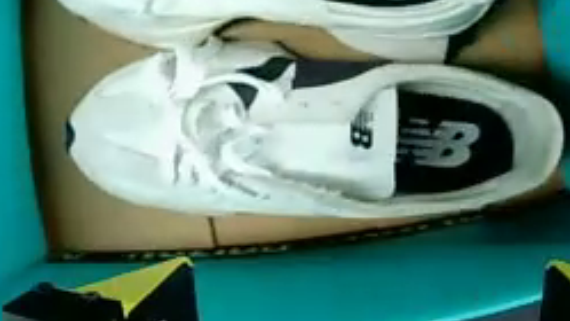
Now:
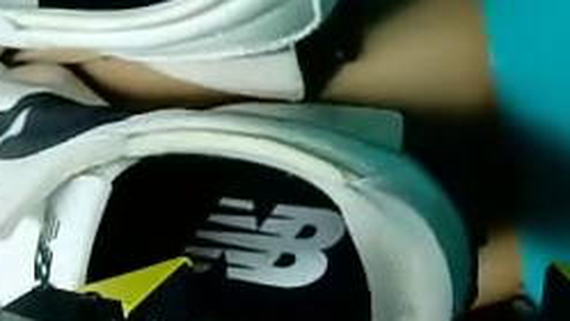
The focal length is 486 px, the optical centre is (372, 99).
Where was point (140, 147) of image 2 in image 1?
[408, 76]
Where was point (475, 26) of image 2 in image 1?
[536, 25]
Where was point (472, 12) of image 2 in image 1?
[534, 17]
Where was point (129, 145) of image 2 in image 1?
[402, 75]
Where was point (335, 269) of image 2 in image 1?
[476, 155]
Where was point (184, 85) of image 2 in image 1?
[366, 56]
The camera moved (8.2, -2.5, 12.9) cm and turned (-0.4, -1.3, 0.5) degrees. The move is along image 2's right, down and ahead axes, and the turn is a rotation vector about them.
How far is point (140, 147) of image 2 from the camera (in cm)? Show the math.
Same point in image 1: (408, 76)
Lens distortion: too large to triangulate
Depth ~ 11.2 cm
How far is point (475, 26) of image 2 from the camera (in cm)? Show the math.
Same point in image 1: (536, 25)
Lens distortion: too large to triangulate
Depth ~ 20.1 cm
